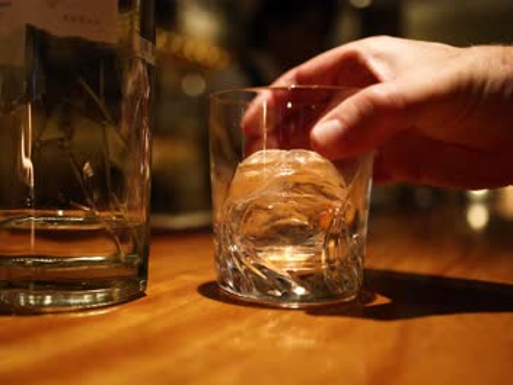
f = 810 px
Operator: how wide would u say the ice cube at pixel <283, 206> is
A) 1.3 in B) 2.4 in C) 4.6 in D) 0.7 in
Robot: B) 2.4 in
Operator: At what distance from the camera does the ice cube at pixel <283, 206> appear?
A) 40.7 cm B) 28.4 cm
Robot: A) 40.7 cm
